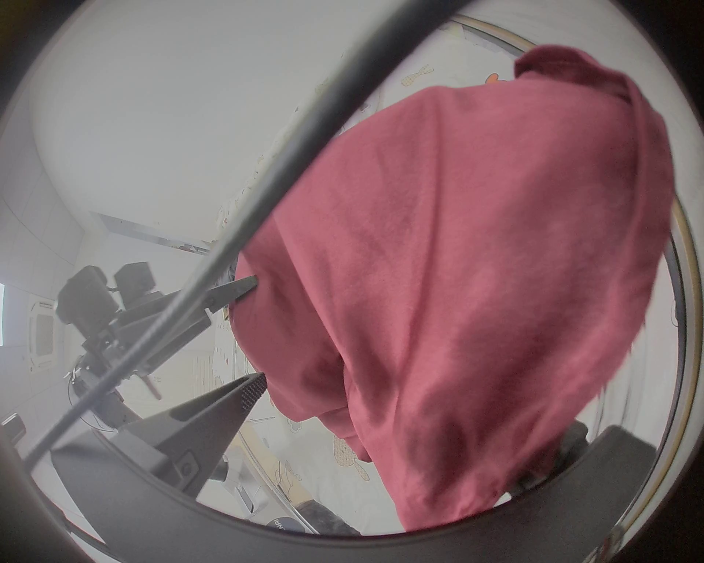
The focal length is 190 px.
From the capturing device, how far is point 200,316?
0.168 metres

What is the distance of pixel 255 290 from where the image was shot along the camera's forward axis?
18.6 cm

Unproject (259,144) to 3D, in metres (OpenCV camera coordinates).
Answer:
(-0.552, -0.822, 0.915)

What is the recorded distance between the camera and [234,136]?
32.64 inches

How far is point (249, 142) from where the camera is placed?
88.8cm

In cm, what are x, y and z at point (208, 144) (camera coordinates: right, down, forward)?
(-89.0, -85.4, 83.6)

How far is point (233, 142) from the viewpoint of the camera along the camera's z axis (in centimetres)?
87.0

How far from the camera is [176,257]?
106.04 inches

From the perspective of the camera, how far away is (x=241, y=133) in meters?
0.825

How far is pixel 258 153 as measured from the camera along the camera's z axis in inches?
38.78

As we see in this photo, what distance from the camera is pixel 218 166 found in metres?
1.033
